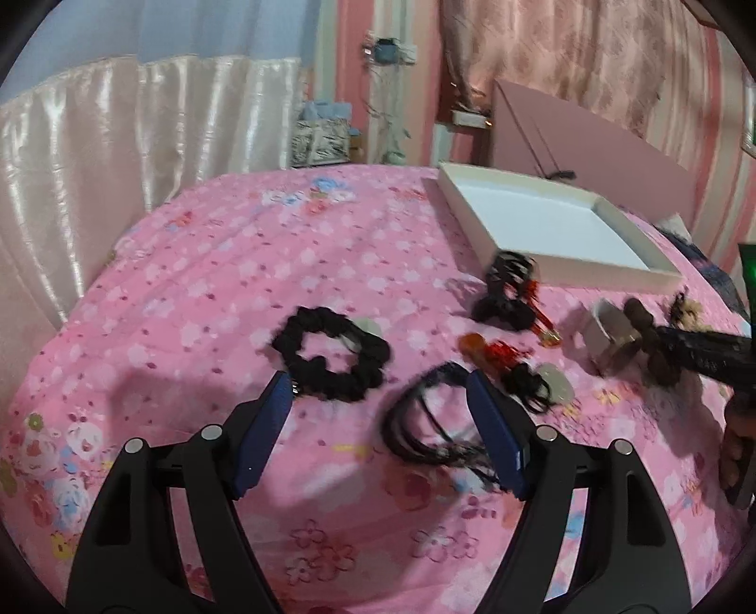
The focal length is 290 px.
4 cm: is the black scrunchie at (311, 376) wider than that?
yes
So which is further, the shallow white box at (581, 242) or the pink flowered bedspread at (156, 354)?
the shallow white box
